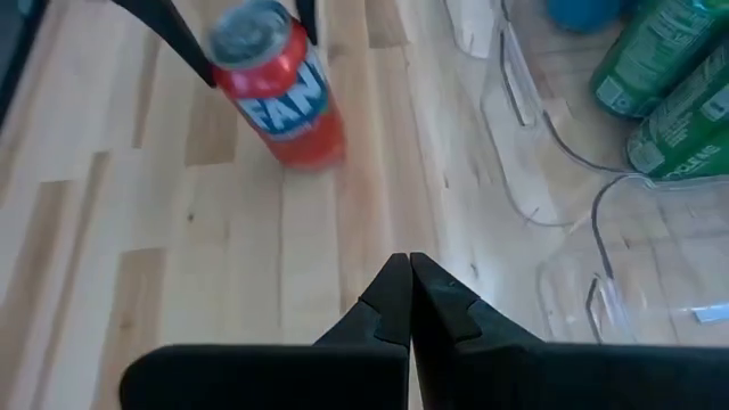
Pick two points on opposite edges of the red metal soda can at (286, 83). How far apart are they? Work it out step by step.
Real size ≈ 5.7 cm
Edge pixels: (238, 108), (321, 67)
Apparent size = √((321 − 238)² + (108 − 67)²) = 93 px
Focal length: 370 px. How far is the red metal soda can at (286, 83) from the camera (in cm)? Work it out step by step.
Depth = focal length × real size / apparent size = 370 × 5.7 / 93 = 22.7 cm
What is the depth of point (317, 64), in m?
0.23
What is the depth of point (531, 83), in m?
0.34
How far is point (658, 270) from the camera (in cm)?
26.6
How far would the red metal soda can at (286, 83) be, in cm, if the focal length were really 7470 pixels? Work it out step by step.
Depth = focal length × real size / apparent size = 7470 × 5.7 / 93 = 457.8 cm
